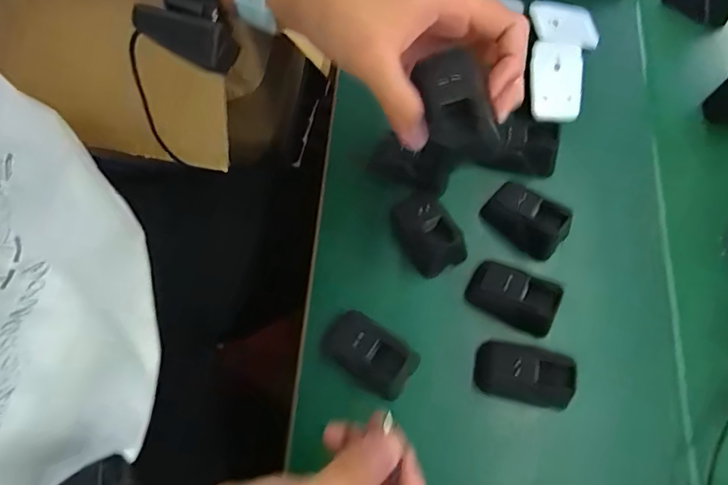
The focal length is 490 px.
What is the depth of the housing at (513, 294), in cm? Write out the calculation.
Edges: (470, 279), (555, 315)
Physical span ≈ 7.3 cm
Span in the image = sqrt((555 - 470)^2 + (315 - 279)^2) = 92 px
Distance from the camera = focal length * physical span / span in the image = 490 * 7.3 / 92 = 38.9 cm
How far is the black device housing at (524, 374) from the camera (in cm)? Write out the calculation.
Edges: (474, 362), (576, 386)
Physical span ≈ 7.8 cm
Span in the image = sqrt((576 - 474)^2 + (386 - 362)^2) = 105 px
Distance from the camera = focal length * physical span / span in the image = 490 * 7.8 / 105 = 36.4 cm
